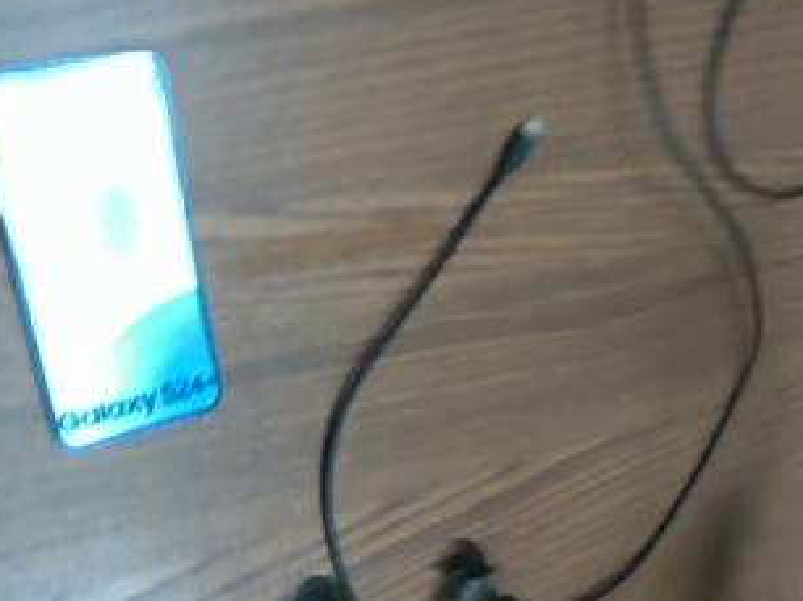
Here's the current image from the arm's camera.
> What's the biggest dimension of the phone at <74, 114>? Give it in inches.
6.3 in.
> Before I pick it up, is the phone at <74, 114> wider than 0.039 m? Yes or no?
Yes.
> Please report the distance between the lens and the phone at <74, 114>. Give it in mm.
347 mm.
